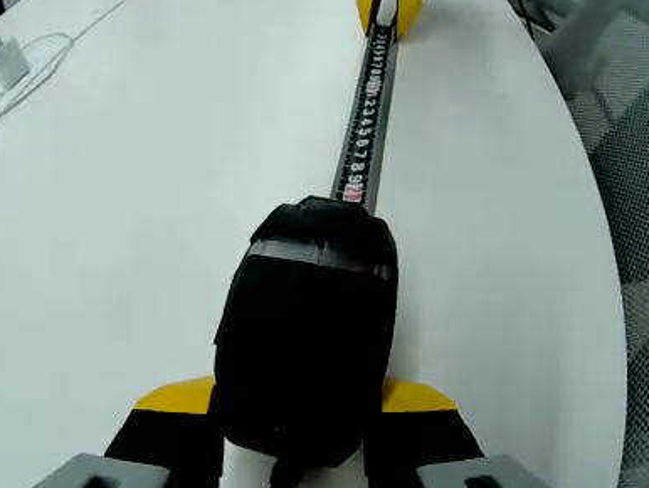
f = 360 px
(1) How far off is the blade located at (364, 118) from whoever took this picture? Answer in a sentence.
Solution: I'd say 9.0 inches.
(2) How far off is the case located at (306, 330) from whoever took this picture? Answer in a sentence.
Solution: I'd say 3.2 inches.
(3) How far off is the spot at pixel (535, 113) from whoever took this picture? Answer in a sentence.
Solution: I'd say 10.2 inches.
